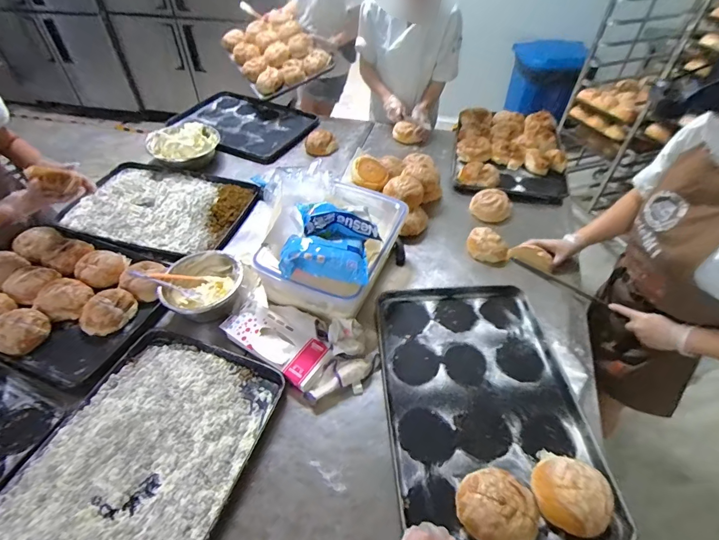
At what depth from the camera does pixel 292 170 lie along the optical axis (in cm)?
108.4

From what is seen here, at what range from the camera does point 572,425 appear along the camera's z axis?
31.73 inches

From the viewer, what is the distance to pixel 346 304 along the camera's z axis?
0.900 m

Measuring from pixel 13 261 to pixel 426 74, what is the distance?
5.056 ft

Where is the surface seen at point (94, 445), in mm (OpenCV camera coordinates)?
(-522, 345, 745)

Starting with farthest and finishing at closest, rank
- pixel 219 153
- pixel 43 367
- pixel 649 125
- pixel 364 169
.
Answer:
pixel 649 125, pixel 219 153, pixel 364 169, pixel 43 367

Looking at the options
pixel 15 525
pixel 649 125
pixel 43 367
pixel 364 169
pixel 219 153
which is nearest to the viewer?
pixel 15 525

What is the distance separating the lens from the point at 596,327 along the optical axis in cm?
110.6

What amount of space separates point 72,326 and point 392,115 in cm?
134.4

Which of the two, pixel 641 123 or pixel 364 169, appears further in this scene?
pixel 641 123

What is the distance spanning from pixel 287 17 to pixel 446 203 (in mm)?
1349

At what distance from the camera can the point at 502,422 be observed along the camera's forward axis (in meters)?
0.822

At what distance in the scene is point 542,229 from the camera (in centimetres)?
121.6

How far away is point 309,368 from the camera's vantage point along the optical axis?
87.4 centimetres

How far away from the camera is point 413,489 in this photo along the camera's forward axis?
743 millimetres

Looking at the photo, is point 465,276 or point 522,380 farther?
point 465,276

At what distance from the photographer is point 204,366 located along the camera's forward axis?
0.869 metres

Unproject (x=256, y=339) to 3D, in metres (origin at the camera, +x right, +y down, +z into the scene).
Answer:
(-0.244, 0.164, 0.913)

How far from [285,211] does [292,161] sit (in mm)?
548

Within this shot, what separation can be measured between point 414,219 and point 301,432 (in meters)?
0.656

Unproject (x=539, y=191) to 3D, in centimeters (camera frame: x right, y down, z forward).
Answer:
(61.2, -26.7, 135.3)

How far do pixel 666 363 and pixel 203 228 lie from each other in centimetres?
129.3

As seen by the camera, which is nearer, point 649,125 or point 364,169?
point 364,169
